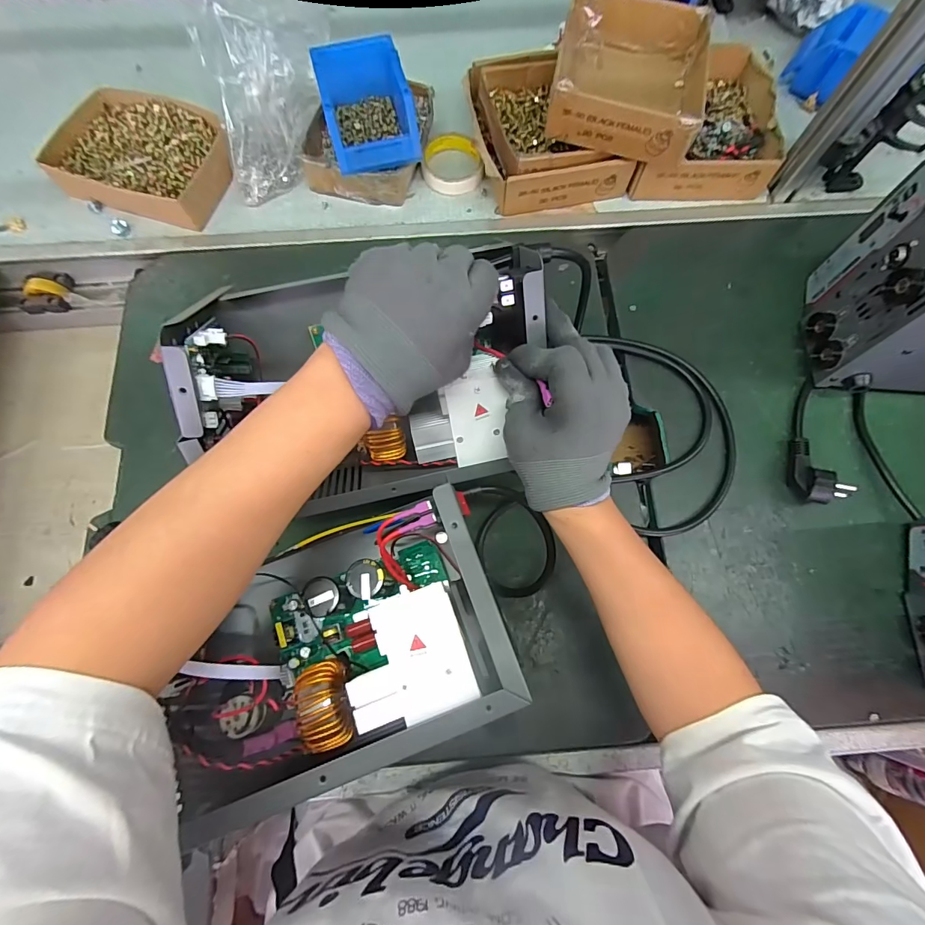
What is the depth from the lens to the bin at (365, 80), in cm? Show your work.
Edges: (354, 39), (385, 170)
Actual size parallel to the image plane: about 17.3 cm
Size in pixels = sqrt((385 - 354)^2 + (170 - 39)^2) = 135 px
Focal length: about 440 px
Distance = focal length * actual size / size in pixels = 440 * 17.3 / 135 = 56.4 cm
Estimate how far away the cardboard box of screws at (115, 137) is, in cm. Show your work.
Edges: (51, 134), (231, 181)
Actual size parallel to the image plane: about 25.4 cm
Size in pixels = sqrt((231 - 51)^2 + (181 - 134)^2) = 186 px
Distance = focal length * actual size / size in pixels = 440 * 25.4 / 186 = 60.1 cm
